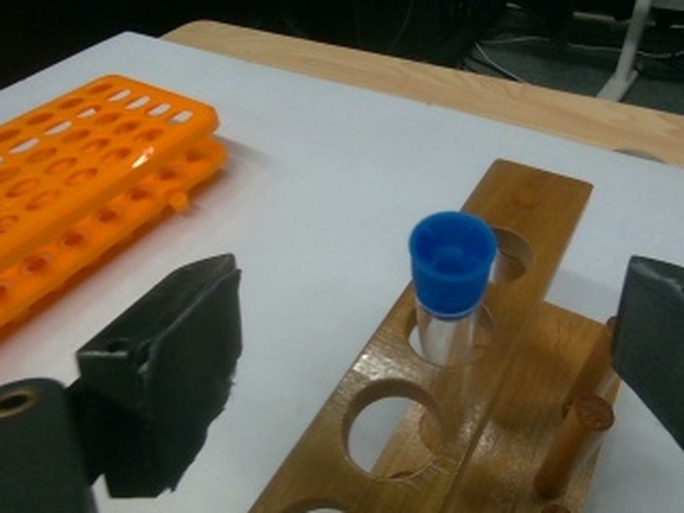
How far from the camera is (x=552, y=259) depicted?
131 millimetres

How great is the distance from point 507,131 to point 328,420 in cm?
27.4

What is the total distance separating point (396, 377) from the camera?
0.113m

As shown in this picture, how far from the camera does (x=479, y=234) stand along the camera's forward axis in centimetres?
8.7

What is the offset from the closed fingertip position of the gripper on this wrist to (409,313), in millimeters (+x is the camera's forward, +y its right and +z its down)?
(14, 0, 9)

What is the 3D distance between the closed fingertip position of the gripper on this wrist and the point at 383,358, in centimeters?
2.2

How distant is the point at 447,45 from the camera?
1609 mm

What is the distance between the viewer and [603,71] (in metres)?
1.560

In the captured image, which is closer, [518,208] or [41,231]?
[518,208]

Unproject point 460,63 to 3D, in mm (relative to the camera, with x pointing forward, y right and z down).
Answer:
(1719, 450, -732)

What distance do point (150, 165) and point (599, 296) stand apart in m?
0.253

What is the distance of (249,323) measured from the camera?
24.0 cm

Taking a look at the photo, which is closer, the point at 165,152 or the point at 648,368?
the point at 648,368

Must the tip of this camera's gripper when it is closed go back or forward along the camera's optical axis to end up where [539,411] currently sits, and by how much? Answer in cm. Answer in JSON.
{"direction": "forward", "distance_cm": 5.9}

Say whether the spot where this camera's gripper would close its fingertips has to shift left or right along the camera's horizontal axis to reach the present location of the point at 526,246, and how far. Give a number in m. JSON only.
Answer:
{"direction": "right", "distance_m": 0.038}

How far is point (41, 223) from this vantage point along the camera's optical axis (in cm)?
24.3

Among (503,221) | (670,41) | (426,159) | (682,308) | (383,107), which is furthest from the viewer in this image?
(670,41)

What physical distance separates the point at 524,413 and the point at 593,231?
125 millimetres

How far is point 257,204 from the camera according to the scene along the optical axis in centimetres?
30.4

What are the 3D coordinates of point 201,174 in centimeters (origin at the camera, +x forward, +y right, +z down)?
(30.6, -8.9, -5.3)

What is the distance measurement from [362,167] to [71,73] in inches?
14.07

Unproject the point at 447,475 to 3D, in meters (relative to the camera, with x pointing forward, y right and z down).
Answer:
(0.097, 0.022, 0.046)

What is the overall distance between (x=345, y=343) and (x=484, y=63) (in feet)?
5.778

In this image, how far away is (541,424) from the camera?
0.167 m

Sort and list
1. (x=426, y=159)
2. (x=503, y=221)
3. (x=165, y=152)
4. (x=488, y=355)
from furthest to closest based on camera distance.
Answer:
(x=426, y=159) > (x=165, y=152) > (x=503, y=221) > (x=488, y=355)

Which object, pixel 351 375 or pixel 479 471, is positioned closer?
pixel 351 375

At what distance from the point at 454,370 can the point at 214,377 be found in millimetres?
59
